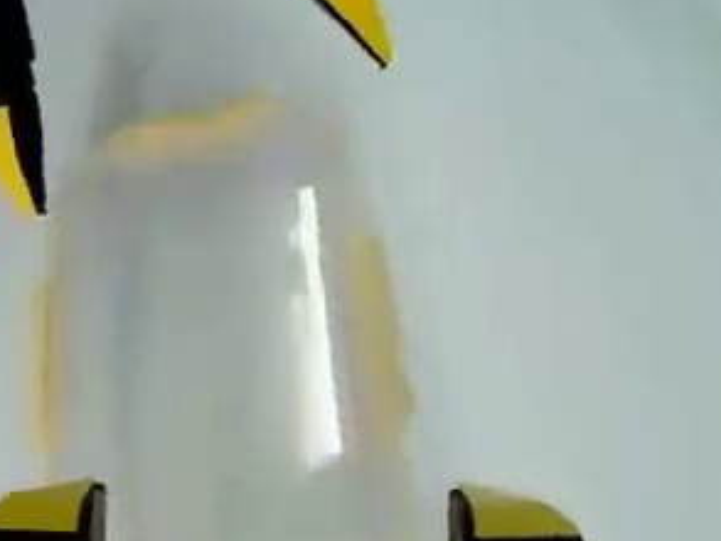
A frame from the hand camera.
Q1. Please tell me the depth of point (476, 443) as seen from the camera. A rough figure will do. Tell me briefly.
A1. Approximately 21 cm.

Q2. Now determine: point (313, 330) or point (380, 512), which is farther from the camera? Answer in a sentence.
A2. Point (313, 330) is further.

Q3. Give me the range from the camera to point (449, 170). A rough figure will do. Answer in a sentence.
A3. That's 26 cm.

